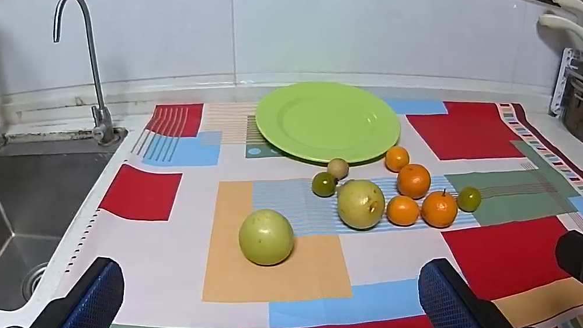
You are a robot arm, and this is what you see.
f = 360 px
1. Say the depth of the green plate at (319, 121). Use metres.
0.563 m.
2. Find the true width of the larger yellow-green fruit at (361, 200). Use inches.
1.9 in.
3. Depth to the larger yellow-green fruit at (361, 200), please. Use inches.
13.5 in.
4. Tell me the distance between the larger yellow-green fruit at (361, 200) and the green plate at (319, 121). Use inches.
9.5 in.
